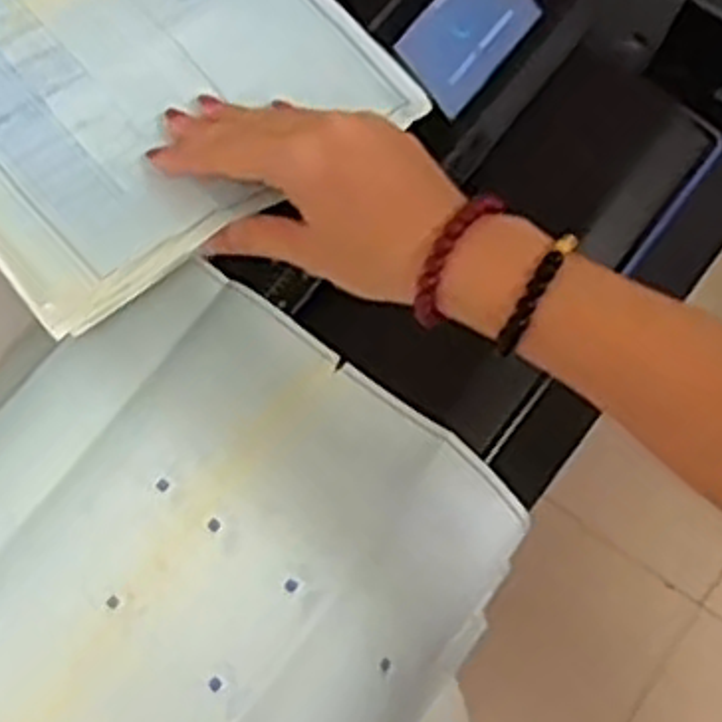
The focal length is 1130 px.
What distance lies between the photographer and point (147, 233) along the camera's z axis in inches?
20.35

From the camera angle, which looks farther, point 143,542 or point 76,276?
point 143,542

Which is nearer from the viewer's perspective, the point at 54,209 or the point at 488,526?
the point at 54,209

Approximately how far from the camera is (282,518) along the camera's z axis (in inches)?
23.23

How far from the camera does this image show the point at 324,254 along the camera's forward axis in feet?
1.67

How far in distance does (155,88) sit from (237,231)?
0.308 ft

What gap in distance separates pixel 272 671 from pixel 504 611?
942mm

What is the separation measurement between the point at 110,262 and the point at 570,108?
1.078ft

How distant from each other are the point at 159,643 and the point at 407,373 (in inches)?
7.84

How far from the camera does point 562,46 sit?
62.7 cm

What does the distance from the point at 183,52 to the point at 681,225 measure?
311 mm

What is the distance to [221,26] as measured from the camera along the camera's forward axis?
0.58 metres

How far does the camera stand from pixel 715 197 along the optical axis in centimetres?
69.9

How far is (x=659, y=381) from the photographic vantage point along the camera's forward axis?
0.47 m

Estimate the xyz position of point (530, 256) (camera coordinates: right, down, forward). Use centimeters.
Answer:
(6.7, -4.1, 47.6)

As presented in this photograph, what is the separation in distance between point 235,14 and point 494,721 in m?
1.13

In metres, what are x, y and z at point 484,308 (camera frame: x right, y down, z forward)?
(0.049, -0.021, 0.478)

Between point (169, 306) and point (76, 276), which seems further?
point (169, 306)

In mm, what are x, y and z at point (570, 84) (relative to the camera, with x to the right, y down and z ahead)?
(122, -163, 710)

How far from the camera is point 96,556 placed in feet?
1.88

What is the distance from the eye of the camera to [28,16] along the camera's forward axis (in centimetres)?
56.1
